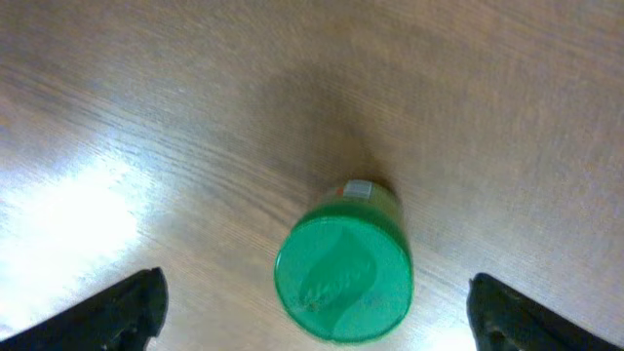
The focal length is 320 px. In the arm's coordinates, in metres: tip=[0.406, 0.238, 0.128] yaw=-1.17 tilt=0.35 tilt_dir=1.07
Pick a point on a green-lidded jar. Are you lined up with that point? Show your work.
Green-lidded jar: at (343, 263)
Where the gripper would land: (334, 233)
Offset right in the image ~ 0.005 m
Offset up in the image ~ -0.014 m
Image right, in the arm's axes = (cos(yaw), sin(yaw)) = (cos(-1.17), sin(-1.17)) = (0.390, -0.921)
Image up, in the arm's axes = (-sin(yaw), cos(yaw)) = (0.921, 0.390)
Move = offset right * image right + offset up * image up = 0.005 * (0.390, -0.921) + (-0.014) * (0.921, 0.390) = (-0.011, -0.010) m
New position = tip + move = (0.406, 0.238) + (-0.011, -0.010) = (0.395, 0.228) m
Length of the move = sqrt((-0.011)**2 + (-0.010)**2) = 0.015 m
Lined up (within 0.02 m)? 0.015 < 0.02, so yes
